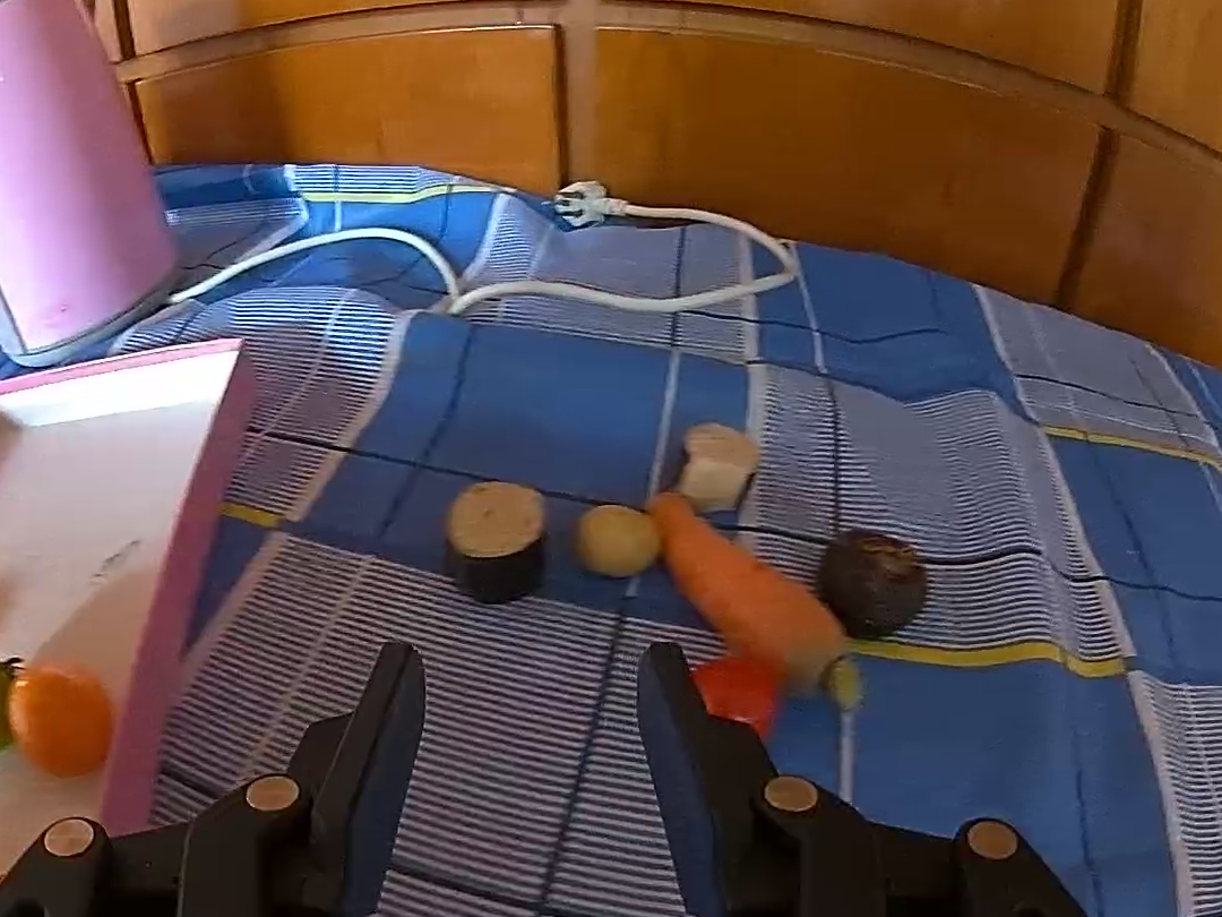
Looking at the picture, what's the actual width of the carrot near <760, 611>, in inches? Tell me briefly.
Something like 1.1 in.
